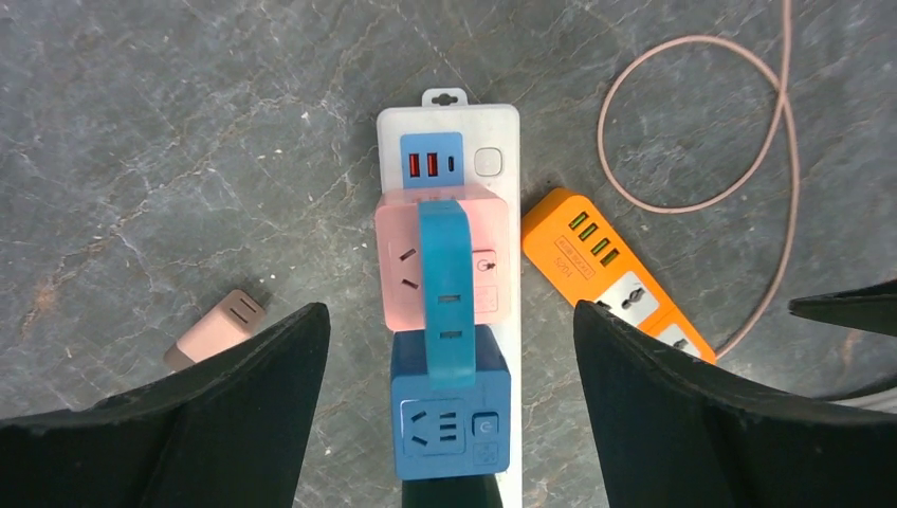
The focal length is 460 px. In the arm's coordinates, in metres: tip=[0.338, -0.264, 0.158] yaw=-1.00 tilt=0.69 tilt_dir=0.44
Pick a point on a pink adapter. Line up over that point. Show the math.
Pink adapter: at (397, 224)
Spot straight below the gripper: (449, 312)
Error right in the picture ~ -0.018 m
Error up in the picture ~ 0.021 m
Picture right, in the arm's axes = (cos(yaw), sin(yaw)) = (cos(-1.00), sin(-1.00)) = (0.540, -0.841)
Picture up, in the arm's axes = (-sin(yaw), cos(yaw)) = (0.841, 0.540)
Move = error right * picture right + error up * picture up = -0.018 * (0.540, -0.841) + 0.021 * (0.841, 0.540) = (0.008, 0.026) m
Target = tip + move = (0.338, -0.264) + (0.008, 0.026) = (0.346, -0.238) m
Distance to move = sqrt(0.008**2 + 0.026**2) = 0.027 m
Already lined up (within 0.02 m)? 0.027 >= 0.02, so no
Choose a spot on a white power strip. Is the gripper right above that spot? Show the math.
White power strip: at (487, 122)
Spot straight below the gripper: (449, 312)
Error right in the picture ~ 0.032 m
Error up in the picture ~ 0.069 m
Picture right, in the arm's axes = (cos(yaw), sin(yaw)) = (cos(-1.00), sin(-1.00)) = (0.540, -0.841)
Picture up, in the arm's axes = (-sin(yaw), cos(yaw)) = (0.841, 0.540)
Move = error right * picture right + error up * picture up = 0.032 * (0.540, -0.841) + 0.069 * (0.841, 0.540) = (0.075, 0.010) m
Target = tip + move = (0.338, -0.264) + (0.075, 0.010) = (0.413, -0.254) m
Distance to move = sqrt(0.075**2 + 0.010**2) = 0.076 m
Lined up (within 0.02 m)? 0.076 >= 0.02, so no
